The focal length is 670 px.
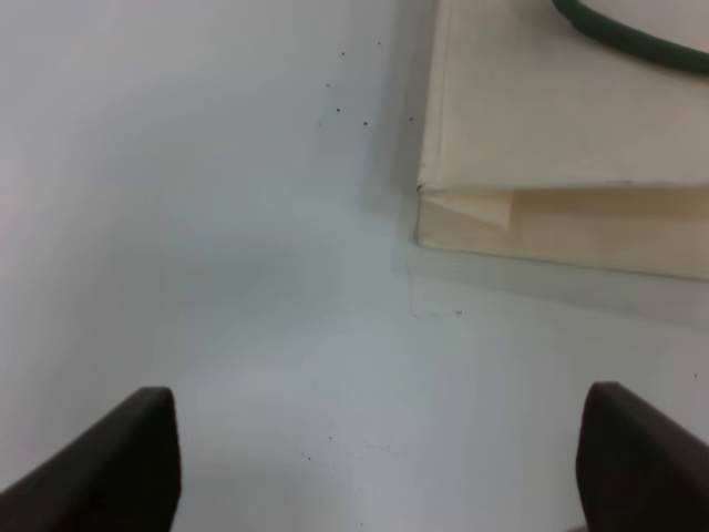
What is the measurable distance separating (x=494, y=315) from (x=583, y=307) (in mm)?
47

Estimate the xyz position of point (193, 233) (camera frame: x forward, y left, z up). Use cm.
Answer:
(37.7, 9.4, 2.1)

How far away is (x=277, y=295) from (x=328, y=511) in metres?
0.114

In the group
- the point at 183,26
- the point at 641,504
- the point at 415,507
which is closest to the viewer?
the point at 641,504

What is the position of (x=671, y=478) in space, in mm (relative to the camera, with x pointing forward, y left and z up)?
(91, -42, -28)

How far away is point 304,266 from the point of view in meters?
0.367

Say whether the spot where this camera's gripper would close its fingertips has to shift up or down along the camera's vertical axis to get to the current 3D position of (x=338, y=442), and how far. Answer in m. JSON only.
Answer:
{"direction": "down", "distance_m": 0.051}

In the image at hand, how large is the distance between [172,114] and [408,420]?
24.3cm

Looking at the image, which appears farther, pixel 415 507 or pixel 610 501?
pixel 415 507

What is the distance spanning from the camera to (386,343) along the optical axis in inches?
13.52

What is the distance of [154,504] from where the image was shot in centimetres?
11.1

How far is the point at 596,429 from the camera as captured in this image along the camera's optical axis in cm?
11.6

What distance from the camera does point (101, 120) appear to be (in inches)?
16.57

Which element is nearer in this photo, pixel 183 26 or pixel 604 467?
pixel 604 467

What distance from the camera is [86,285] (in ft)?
1.179

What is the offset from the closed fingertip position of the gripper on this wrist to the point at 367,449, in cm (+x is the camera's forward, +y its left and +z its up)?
(19.1, 0.0, -5.4)

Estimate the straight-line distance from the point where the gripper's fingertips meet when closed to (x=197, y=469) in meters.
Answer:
0.210

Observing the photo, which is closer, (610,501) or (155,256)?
(610,501)

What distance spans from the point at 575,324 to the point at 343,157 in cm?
16.6

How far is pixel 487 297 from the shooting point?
35.8cm

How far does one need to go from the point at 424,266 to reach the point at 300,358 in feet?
0.281

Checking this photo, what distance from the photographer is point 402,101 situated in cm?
43.3

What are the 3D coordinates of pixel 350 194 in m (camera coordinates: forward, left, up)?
(0.393, 0.006, 0.044)

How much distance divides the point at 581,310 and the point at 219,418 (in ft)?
0.631

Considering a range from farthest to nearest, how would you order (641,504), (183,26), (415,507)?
1. (183,26)
2. (415,507)
3. (641,504)

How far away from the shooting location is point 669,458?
0.093 meters

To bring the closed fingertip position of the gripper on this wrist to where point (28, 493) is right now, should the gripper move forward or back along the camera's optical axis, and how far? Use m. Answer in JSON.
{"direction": "back", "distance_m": 0.037}
